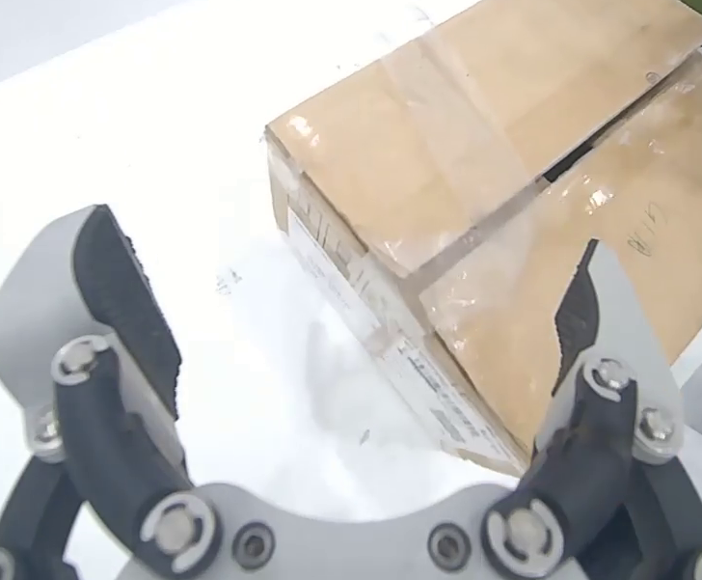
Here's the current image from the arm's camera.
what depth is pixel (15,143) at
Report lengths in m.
~0.387 m
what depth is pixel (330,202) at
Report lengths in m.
~0.239 m
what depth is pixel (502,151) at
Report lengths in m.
~0.258 m
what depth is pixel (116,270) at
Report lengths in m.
~0.102 m
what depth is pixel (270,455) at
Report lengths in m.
~0.370 m
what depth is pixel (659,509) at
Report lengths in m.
~0.082 m
